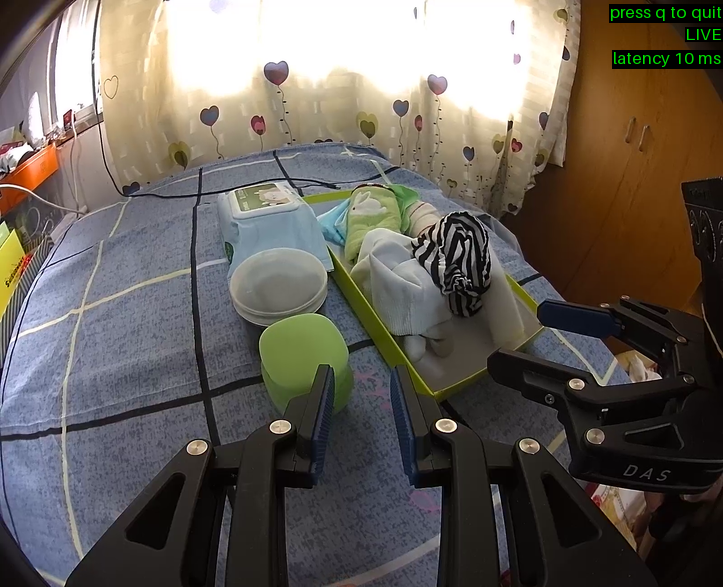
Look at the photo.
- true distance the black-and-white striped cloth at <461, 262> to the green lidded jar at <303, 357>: 14.1 centimeters
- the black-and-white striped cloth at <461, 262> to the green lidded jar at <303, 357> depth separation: 6.2 centimeters
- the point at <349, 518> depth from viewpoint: 13.1 centimeters
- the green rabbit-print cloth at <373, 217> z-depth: 29.0 centimeters
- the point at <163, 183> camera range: 42.9 centimeters
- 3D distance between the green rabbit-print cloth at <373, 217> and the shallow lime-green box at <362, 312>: 12.0 centimeters
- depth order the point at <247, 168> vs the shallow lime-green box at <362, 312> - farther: the point at <247, 168>
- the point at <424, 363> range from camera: 21.4 centimeters
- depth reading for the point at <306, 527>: 12.4 centimeters
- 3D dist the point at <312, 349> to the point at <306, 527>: 11.2 centimeters
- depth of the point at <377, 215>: 29.0 centimeters
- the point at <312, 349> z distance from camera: 15.0 centimeters
